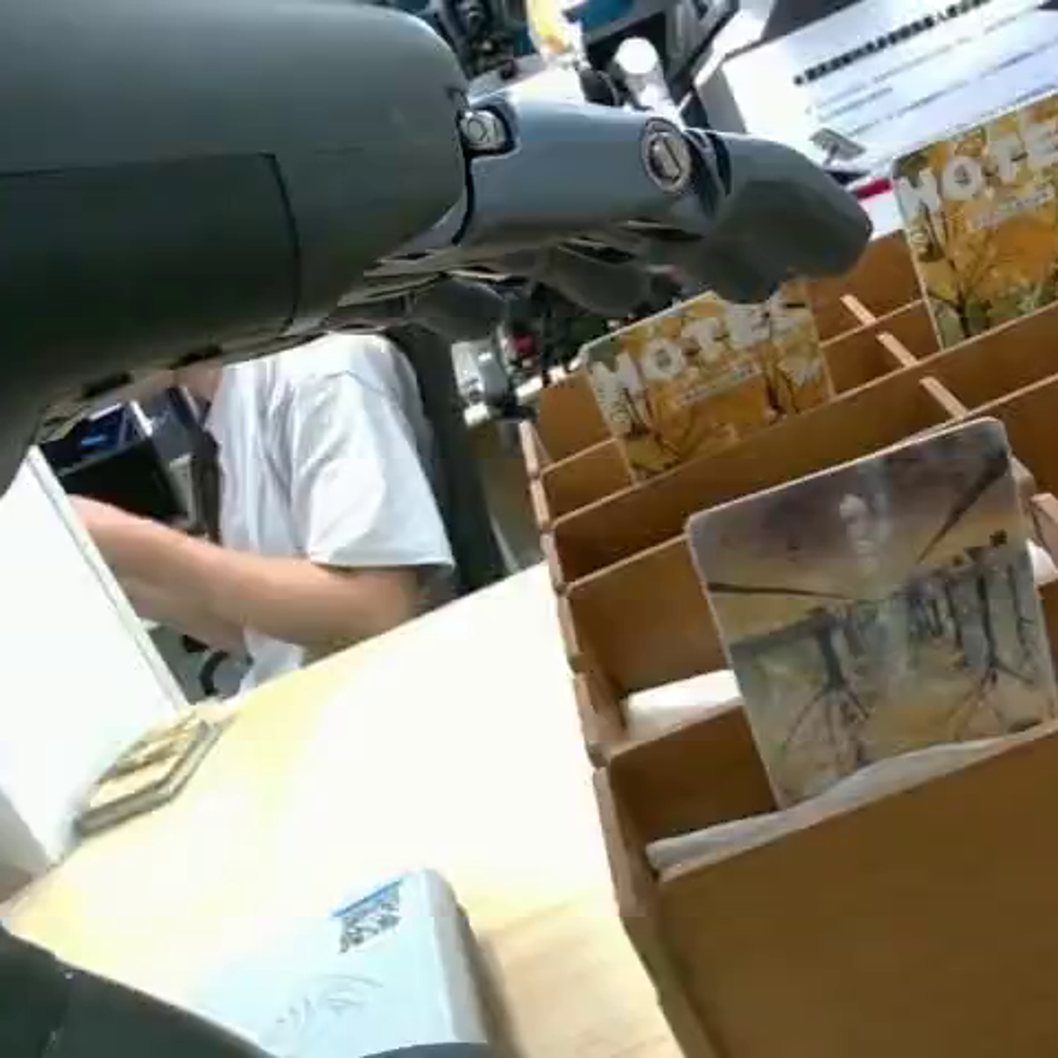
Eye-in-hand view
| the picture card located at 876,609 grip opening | 5.0 cm |
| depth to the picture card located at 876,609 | 15.0 cm |
